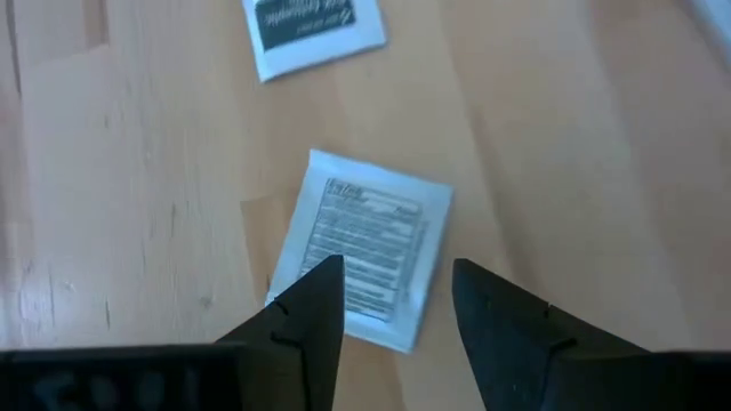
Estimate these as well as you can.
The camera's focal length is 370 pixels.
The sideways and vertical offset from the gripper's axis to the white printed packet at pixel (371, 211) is 0.009 meters to the left and 0.011 meters up.
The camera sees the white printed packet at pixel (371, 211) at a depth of 0.127 meters.
